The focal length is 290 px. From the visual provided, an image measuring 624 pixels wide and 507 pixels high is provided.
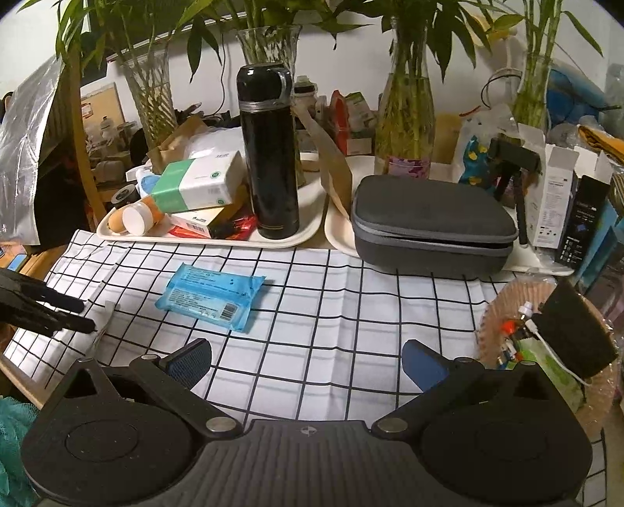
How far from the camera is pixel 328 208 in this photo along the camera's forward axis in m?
0.47

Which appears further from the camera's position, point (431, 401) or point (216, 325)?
point (216, 325)

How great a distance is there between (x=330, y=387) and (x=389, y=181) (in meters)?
0.28

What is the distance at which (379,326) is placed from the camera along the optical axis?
1.010 ft

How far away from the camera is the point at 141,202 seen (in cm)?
41.5

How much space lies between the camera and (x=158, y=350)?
29.9 centimetres

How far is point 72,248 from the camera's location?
0.45m

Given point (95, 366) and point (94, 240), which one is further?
point (94, 240)

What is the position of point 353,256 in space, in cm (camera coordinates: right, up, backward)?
(5.9, 2.0, -37.9)

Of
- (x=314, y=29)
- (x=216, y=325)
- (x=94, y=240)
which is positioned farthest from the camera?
(x=314, y=29)

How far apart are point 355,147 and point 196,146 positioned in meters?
0.42

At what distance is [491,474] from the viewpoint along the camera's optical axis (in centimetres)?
3.4

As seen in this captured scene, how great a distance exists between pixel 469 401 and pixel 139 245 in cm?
49.9

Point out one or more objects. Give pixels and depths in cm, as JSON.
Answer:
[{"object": "cream tray", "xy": [308, 234], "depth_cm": 40.3}, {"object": "tissue pack", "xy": [199, 183], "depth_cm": 38.7}, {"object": "strip", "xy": [107, 318], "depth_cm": 33.1}, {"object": "black flask", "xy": [269, 156], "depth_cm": 33.5}, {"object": "grey zip case", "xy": [433, 222], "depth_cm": 30.5}]

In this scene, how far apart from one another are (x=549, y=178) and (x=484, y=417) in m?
0.42

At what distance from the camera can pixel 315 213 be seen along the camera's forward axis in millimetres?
445

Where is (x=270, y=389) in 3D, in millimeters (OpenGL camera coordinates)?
(-37, -115, -267)

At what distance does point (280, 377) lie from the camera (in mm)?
275
